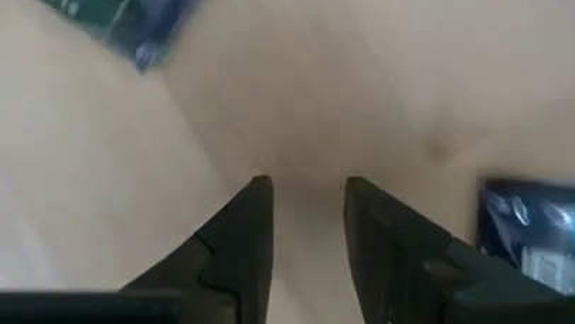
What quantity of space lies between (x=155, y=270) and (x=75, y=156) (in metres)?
0.061

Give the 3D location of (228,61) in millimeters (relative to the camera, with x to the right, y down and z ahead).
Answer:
(-14, -24, 107)

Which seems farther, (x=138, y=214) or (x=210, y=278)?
(x=138, y=214)

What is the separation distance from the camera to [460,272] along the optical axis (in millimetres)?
66

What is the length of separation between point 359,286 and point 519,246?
0.042m

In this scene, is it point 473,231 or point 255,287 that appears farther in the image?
point 473,231

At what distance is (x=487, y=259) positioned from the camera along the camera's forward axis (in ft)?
0.229

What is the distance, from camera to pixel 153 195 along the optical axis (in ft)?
0.372

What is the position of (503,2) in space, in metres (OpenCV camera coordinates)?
(0.049, -0.037, 0.103)

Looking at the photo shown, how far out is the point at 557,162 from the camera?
4.32 inches

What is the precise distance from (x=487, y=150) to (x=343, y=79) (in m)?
0.038

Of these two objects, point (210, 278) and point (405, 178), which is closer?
point (210, 278)

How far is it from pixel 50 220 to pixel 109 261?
18 mm

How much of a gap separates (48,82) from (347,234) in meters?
0.080

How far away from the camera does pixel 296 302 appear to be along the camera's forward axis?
0.386ft

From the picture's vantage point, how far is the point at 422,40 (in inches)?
4.14

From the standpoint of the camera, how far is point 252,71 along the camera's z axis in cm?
10.7

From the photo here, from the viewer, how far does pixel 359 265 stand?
0.096m

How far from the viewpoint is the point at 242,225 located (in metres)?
0.078

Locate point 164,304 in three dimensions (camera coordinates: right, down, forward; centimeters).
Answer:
(-0.9, 1.1, 3.5)
